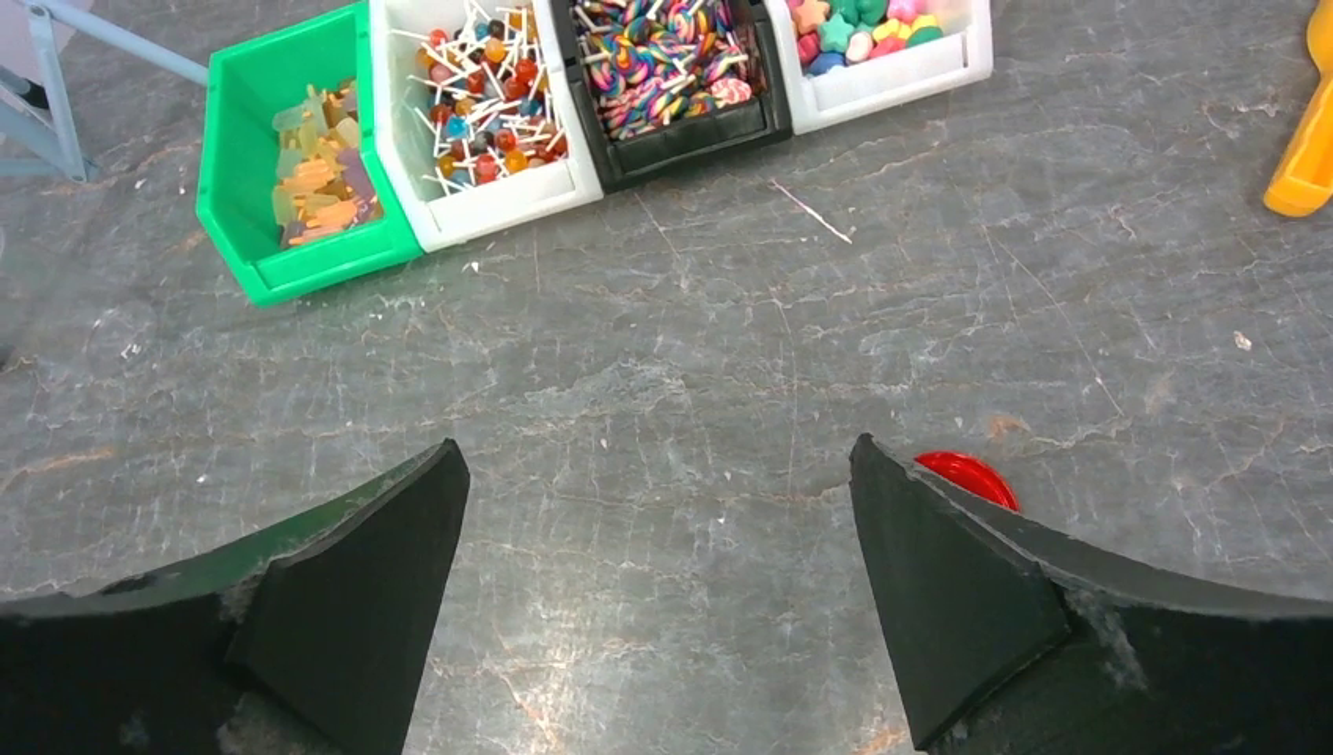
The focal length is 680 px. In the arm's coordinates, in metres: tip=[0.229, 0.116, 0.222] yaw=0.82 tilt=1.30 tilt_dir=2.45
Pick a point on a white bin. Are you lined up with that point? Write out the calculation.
White bin: at (539, 192)
Going straight down, the gripper lands at: (748, 576)
Gap right in the image ≈ -0.114 m
Gap up in the image ≈ 0.228 m
Image right, in the arm's axes = (cos(yaw), sin(yaw)) = (cos(0.82), sin(0.82)) = (0.682, 0.731)
Image up, in the arm's axes = (-sin(yaw), cos(yaw)) = (-0.731, 0.682)
Move = gap right · image right + gap up · image up = -0.114 · (0.682, 0.731) + 0.228 · (-0.731, 0.682) = (-0.244, 0.072) m
Goal = tip + move = (0.229, 0.116) + (-0.244, 0.072) = (-0.015, 0.188) m
Distance to move = √((-0.244)² + 0.072²) = 0.254 m
Lined up (within 0.02 m)? 0.254 ≥ 0.02, so no
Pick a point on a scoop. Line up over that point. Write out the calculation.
Scoop: at (1297, 192)
Going straight down, the gripper lands at: (748, 576)
Gap right in the image ≈ 0.285 m
Gap up in the image ≈ 0.174 m
Image right, in the arm's axes = (cos(yaw), sin(yaw)) = (cos(0.82), sin(0.82)) = (0.682, 0.731)
Image up, in the arm's axes = (-sin(yaw), cos(yaw)) = (-0.731, 0.682)
Move = gap right · image right + gap up · image up = 0.285 · (0.682, 0.731) + 0.174 · (-0.731, 0.682) = (0.067, 0.327) m
Goal = tip + move = (0.229, 0.116) + (0.067, 0.327) = (0.296, 0.443) m
Distance to move = √(0.067² + 0.327²) = 0.334 m
Lined up before the move (within 0.02 m)? 0.334 ≥ 0.02, so no
